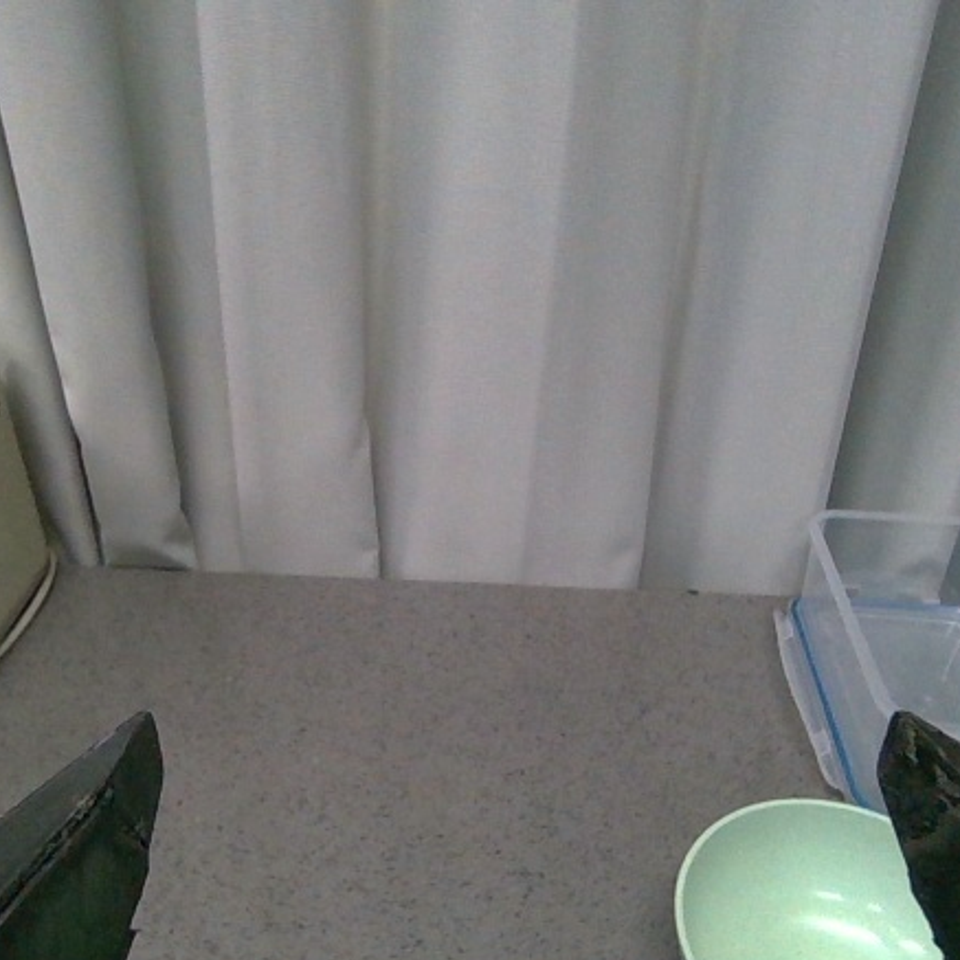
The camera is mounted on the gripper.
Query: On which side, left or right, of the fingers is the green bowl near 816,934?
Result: right
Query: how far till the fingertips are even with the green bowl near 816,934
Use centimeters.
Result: 17.3
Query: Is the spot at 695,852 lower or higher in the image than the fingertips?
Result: lower
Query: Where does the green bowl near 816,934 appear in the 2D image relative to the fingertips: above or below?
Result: below
